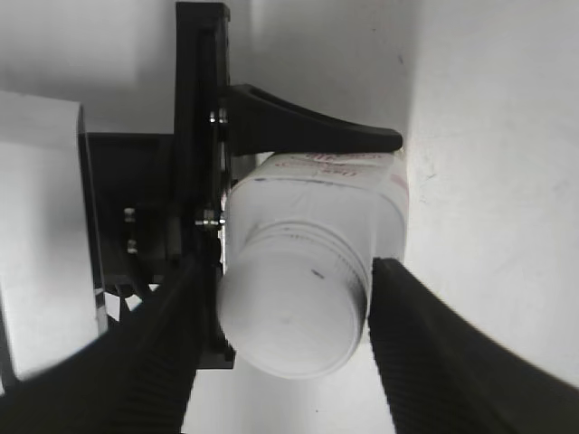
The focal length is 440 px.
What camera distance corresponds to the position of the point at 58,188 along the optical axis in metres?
0.10

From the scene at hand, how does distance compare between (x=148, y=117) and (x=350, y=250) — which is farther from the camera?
(x=148, y=117)

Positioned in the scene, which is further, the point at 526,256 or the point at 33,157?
the point at 526,256

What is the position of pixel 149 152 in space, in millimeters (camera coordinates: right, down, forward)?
(-52, -18, 164)

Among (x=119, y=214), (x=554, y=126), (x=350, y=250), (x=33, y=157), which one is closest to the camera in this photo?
(x=33, y=157)

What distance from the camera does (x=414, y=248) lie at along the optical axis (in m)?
0.23

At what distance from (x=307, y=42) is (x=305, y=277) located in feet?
0.44

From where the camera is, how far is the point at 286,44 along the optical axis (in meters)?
0.21

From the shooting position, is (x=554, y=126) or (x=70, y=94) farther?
(x=70, y=94)

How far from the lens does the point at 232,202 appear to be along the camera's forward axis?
5.47 inches

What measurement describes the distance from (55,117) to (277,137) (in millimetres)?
80

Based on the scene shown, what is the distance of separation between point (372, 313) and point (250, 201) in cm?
4.9

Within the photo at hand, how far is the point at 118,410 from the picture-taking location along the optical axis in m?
0.06

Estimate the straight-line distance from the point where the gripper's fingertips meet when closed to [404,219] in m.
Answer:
0.04

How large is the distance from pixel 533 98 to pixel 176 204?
15.7cm

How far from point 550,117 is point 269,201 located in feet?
0.46

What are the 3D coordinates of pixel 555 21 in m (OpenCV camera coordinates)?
(0.107, -0.073, 0.181)

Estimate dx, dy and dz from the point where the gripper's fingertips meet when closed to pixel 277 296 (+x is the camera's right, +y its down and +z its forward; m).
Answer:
(-0.002, -0.001, -0.009)

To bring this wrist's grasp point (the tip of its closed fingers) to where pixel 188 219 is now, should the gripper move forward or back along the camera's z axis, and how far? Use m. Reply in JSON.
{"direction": "forward", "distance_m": 0.041}

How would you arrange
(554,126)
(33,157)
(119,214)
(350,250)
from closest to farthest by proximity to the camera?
(33,157)
(350,250)
(119,214)
(554,126)

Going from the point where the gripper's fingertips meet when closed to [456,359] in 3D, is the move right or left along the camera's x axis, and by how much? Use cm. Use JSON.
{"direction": "right", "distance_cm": 2.8}

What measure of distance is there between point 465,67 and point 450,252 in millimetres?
93

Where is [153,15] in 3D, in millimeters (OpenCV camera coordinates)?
(-67, -89, 216)

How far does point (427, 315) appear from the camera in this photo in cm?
8.8

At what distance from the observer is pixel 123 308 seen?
228 millimetres

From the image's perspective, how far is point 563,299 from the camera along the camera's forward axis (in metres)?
0.23

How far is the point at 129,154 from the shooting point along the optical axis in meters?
0.16
